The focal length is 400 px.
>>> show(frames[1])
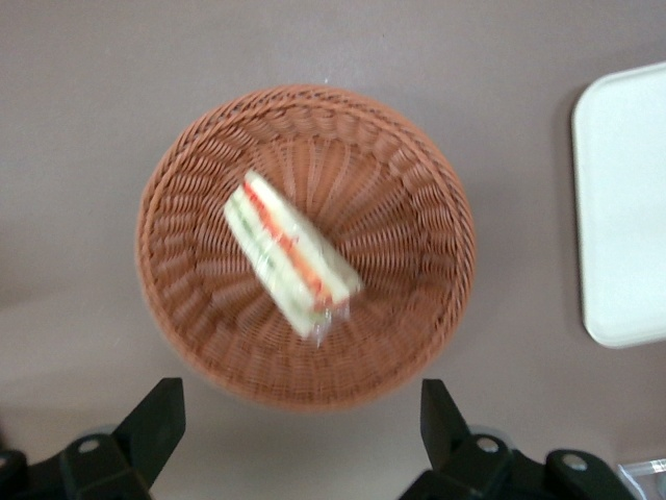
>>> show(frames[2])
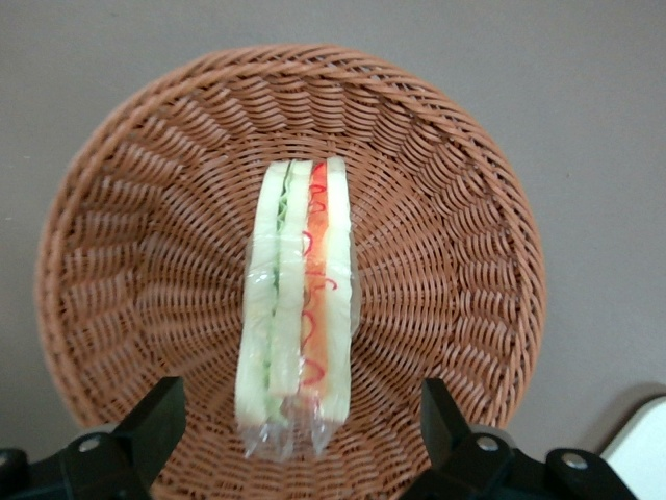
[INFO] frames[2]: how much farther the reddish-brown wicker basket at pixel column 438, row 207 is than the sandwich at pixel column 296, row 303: 0.084 m
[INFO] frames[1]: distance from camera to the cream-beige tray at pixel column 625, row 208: 0.388 m
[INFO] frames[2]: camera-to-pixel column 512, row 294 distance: 0.239 m
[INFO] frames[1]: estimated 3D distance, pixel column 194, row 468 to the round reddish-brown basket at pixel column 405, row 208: 0.386 m
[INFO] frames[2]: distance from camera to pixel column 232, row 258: 0.269 m
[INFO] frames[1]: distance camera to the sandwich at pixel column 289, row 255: 0.301 m
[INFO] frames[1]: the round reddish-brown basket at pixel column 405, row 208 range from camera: 0.377 m
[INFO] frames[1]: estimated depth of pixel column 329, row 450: 0.465 m
